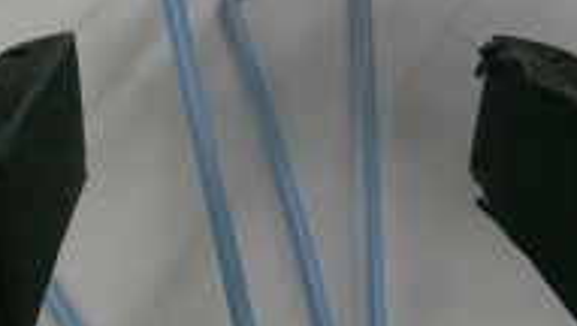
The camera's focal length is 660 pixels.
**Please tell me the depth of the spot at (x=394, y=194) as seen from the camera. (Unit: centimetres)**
20.6

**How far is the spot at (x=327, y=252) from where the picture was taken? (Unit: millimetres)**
193

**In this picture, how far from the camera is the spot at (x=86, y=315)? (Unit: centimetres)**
16.6

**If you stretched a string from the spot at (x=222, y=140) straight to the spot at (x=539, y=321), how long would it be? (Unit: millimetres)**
109

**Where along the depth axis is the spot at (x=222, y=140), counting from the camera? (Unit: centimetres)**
19.7

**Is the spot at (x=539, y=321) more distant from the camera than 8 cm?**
yes

